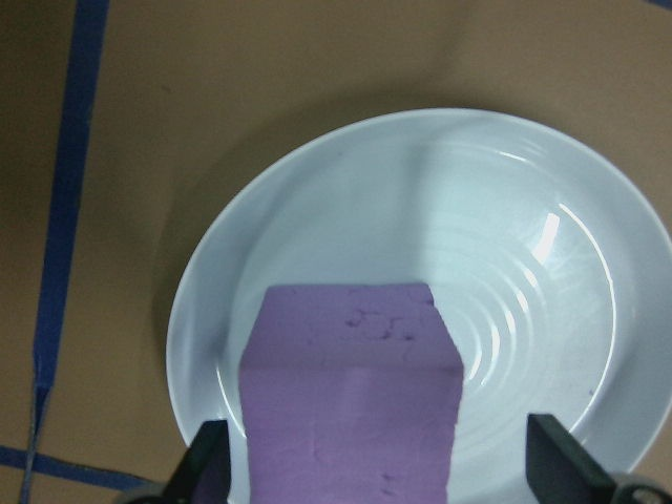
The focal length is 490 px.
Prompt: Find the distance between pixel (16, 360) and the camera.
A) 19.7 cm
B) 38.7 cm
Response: A)

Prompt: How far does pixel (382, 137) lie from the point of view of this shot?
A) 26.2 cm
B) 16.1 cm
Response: B)

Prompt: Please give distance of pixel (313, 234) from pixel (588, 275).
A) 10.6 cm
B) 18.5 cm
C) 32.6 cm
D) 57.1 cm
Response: A)

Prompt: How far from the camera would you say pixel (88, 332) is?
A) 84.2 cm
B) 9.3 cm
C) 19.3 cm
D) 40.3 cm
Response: C)

